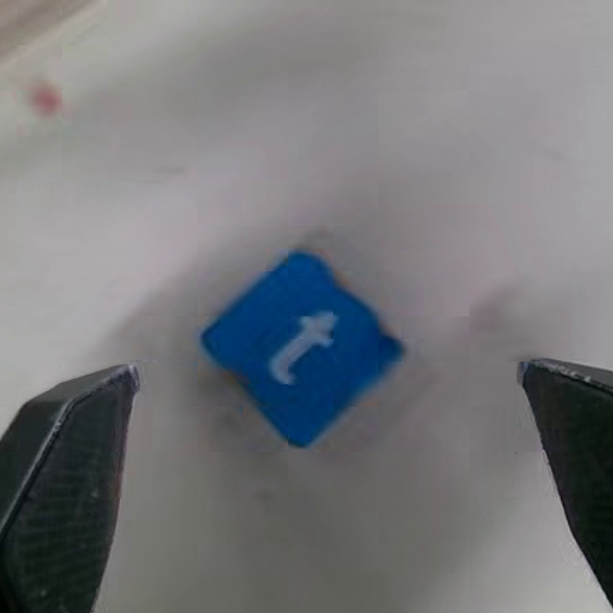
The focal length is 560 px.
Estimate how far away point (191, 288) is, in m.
0.12
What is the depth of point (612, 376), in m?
0.08
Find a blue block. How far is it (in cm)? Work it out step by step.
Location: (298, 339)
Edge pixels: (250, 289), (352, 400)
Size in the image = √((352 - 250)² + (400 - 289)²) = 151 px
Real size ≈ 3.1 cm
Depth = focal length · real size / size in the image = 560 · 3.1 / 151 = 11.5 cm
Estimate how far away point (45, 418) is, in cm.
7.1
